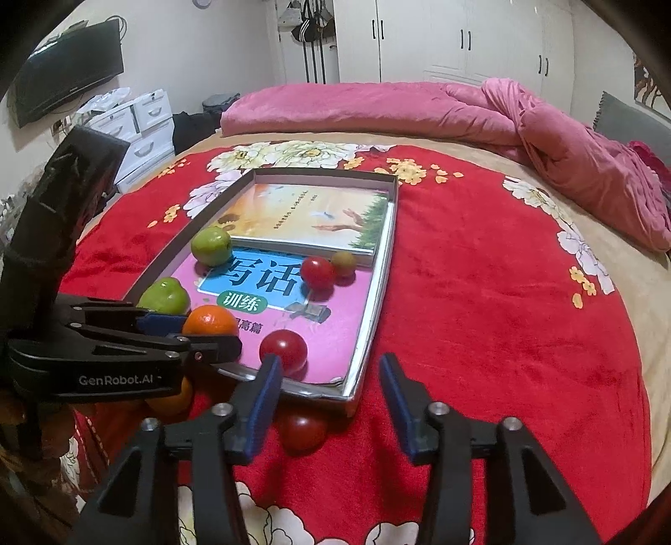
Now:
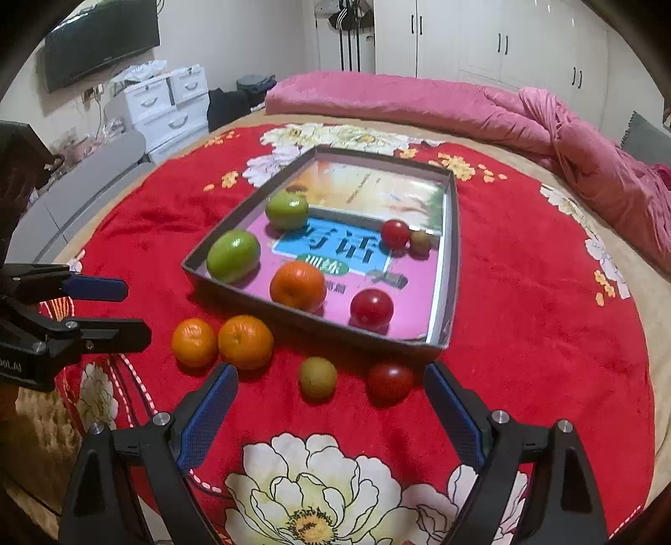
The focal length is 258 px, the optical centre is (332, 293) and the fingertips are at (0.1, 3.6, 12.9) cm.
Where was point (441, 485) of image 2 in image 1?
[357, 542]
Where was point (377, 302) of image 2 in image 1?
[285, 345]
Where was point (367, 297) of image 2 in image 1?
[275, 341]
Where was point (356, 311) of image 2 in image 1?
[264, 356]
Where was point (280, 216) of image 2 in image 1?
[202, 253]
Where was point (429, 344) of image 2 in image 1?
[334, 394]
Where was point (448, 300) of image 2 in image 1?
[370, 334]
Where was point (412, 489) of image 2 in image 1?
[326, 542]
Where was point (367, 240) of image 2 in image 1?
[290, 269]
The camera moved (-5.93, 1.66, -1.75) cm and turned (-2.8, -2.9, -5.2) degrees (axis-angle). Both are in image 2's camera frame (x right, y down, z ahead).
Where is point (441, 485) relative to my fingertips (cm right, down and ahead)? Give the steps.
In image 1: (357, 542)
Lens distortion: too large to triangulate
Depth by eye ~ 11.4 cm
Right of the camera ~ 6.6 cm
Down from the camera ~ 11.7 cm
Offset = (right, down, depth) - fingertips = (6.6, 11.7, 11.4) - (0.1, 3.6, 12.9) = (6.5, 8.1, -1.5) cm
Would closing now pinch that exact spot? no
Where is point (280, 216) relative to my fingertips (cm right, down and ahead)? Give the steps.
In image 1: (202, 253)
Lens distortion: too large to triangulate
Depth by eye ~ 25.2 cm
Right of the camera ~ -5.4 cm
Down from the camera ~ -7.8 cm
Offset = (right, down, depth) - fingertips = (-5.4, -7.8, 25.2) - (0.1, 3.6, 12.9) = (-5.5, -11.4, 12.3) cm
Would closing now pinch that exact spot? no
